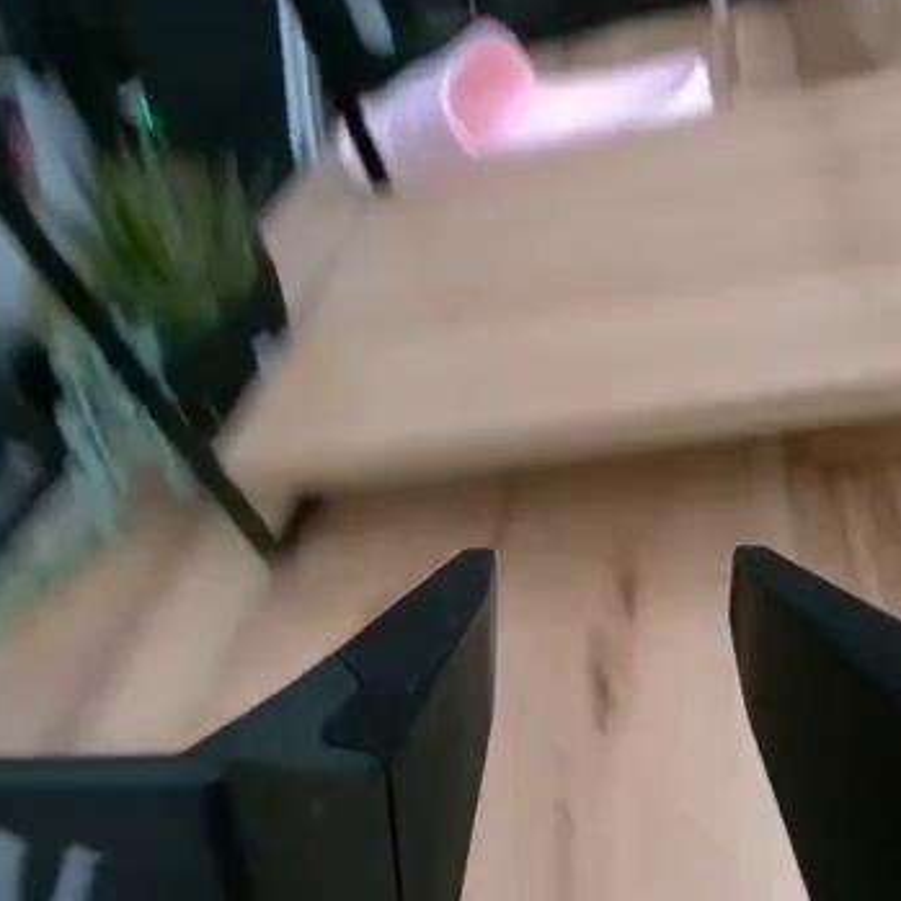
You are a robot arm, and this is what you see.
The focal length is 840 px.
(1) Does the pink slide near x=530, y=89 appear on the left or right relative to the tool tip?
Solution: left
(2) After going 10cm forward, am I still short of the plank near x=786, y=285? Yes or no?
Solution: yes
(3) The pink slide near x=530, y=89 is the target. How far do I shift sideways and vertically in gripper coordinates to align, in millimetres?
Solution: left 20mm, up 75mm
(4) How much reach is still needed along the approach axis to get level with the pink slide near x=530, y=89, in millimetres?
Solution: about 441mm
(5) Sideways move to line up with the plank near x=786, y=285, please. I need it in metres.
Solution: right 0.064m
